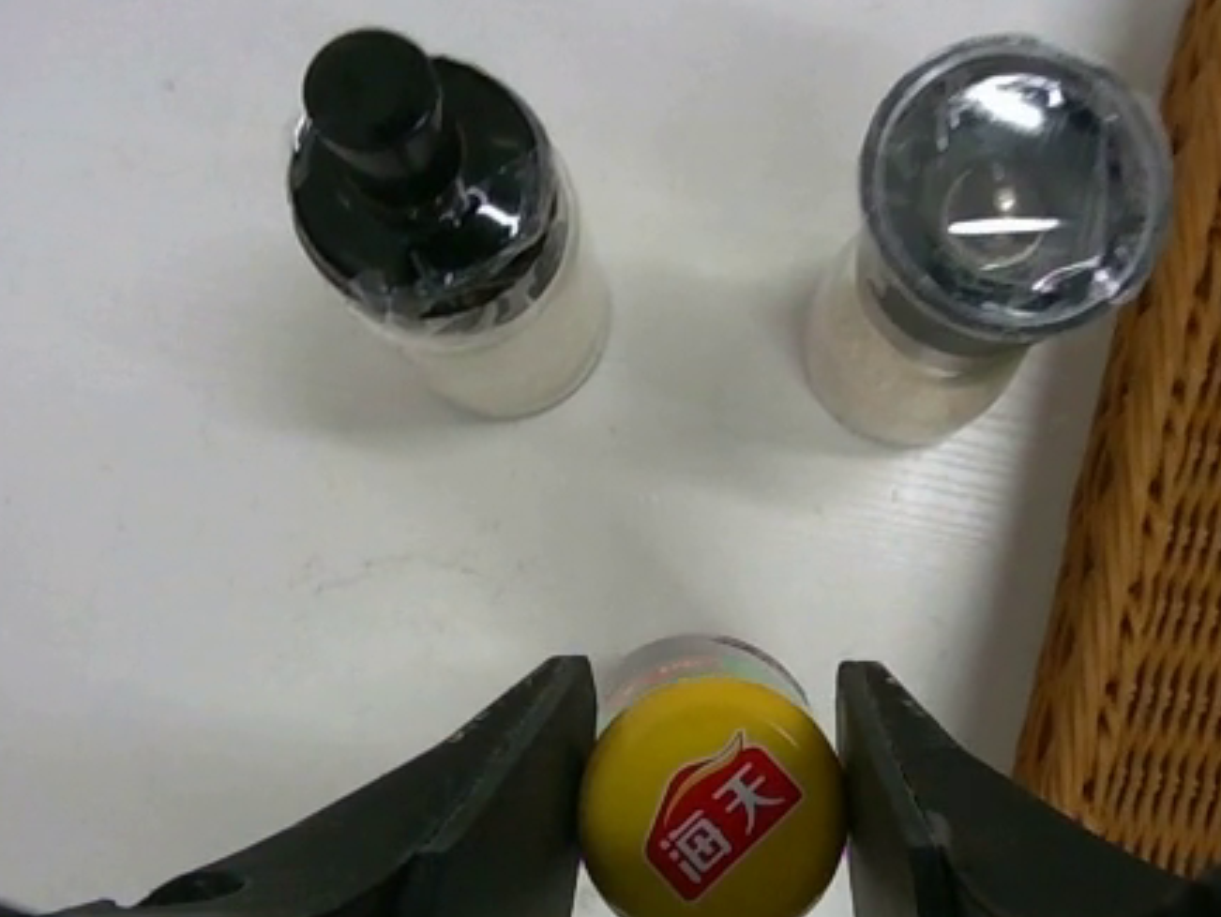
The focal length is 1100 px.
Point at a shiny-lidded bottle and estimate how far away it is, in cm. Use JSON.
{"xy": [426, 184], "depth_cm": 21.6}
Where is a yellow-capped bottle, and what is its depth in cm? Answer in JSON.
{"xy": [716, 780], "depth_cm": 12.7}
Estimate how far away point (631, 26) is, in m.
0.348
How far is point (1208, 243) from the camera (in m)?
0.294
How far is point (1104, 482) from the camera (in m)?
0.306
